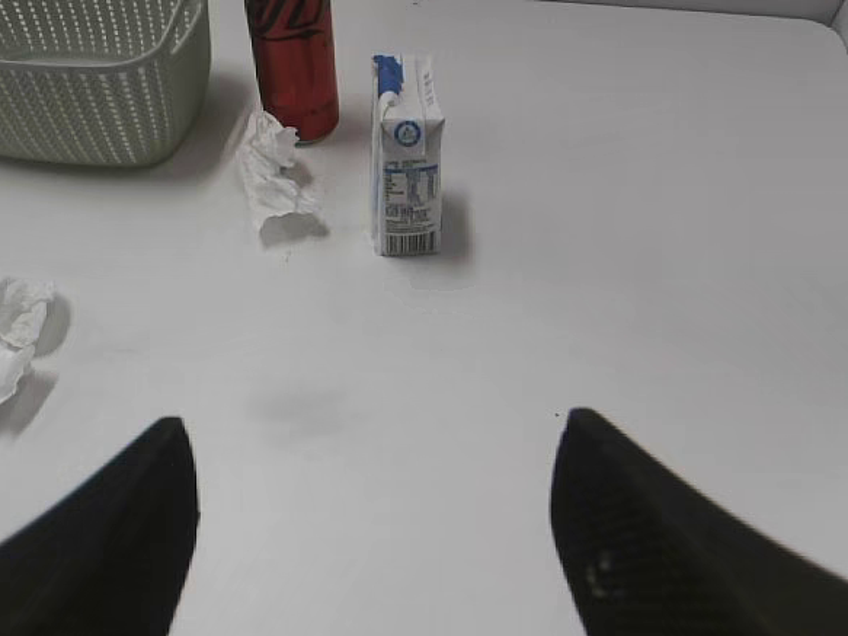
Query: Suppose someone pokes the basket at (51,80) so it slides left in the picture; does it go toward the centre or away from the centre of the frame?
Result: away from the centre
Query: In normalised coordinates running from -1 at the left edge to +1 at the right edge, is the tissue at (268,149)'s horizontal coordinate negative or positive?
Result: negative
